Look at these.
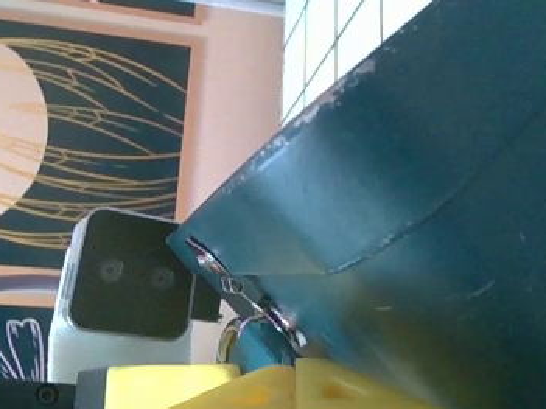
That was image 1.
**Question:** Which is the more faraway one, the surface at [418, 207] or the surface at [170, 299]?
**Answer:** The surface at [170, 299].

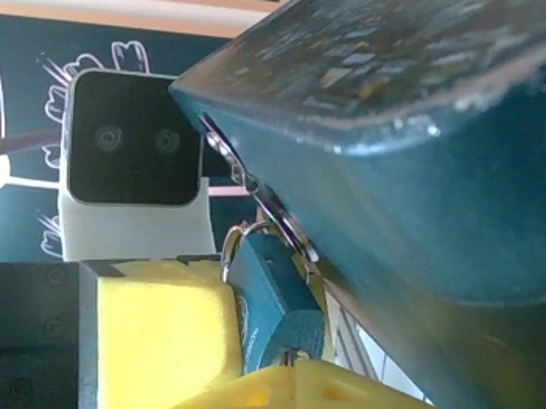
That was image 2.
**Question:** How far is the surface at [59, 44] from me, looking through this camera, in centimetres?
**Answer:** 63 centimeters.

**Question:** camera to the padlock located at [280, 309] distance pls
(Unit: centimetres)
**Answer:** 10 centimeters.

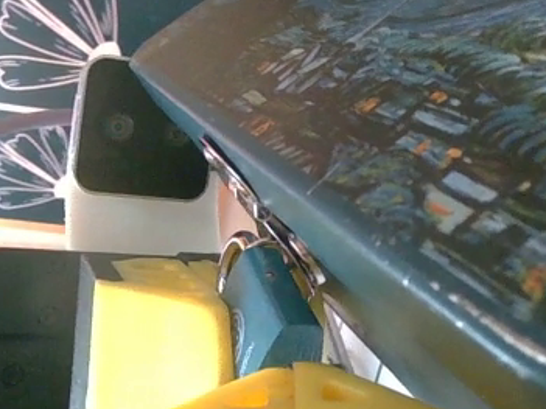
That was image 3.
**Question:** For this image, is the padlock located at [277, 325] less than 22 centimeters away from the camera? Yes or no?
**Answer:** Yes.

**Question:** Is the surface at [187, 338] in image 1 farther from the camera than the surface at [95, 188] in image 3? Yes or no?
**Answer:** Yes.

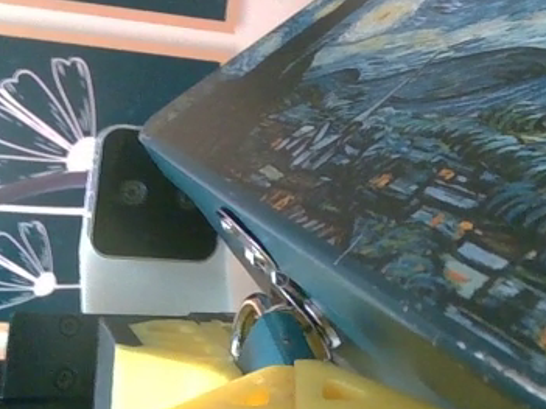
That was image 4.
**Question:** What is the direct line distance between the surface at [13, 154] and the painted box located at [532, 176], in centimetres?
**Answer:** 64 centimeters.

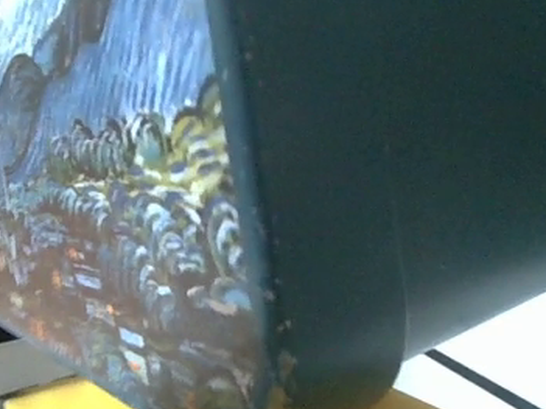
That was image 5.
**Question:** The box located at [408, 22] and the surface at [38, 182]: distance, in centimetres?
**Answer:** 6 centimeters.

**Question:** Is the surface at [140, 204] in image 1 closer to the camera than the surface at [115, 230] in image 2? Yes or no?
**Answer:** No.

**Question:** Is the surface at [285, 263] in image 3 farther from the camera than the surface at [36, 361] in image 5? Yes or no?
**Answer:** No.

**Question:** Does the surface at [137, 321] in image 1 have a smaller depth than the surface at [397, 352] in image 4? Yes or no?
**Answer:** No.

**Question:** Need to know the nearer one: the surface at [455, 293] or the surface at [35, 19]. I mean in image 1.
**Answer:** The surface at [455, 293].

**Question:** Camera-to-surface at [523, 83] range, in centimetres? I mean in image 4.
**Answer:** 9 centimeters.

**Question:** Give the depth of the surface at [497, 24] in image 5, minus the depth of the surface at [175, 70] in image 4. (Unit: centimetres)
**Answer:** -57 centimeters.

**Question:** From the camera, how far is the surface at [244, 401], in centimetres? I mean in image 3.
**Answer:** 8 centimeters.

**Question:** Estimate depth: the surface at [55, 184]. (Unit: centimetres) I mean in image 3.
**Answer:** 67 centimeters.

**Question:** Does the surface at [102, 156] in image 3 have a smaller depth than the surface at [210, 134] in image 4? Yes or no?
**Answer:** No.

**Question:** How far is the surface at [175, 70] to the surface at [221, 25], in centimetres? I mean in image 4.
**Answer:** 7 centimeters.

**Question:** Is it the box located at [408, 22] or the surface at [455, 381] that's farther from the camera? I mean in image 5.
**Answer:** The surface at [455, 381].

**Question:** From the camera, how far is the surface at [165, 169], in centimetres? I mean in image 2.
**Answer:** 20 centimeters.

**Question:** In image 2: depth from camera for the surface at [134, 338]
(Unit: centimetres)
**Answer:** 12 centimeters.

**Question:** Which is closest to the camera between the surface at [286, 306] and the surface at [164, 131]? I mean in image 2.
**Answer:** The surface at [286, 306].

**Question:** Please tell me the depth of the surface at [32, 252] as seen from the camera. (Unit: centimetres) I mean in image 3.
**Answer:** 17 centimeters.

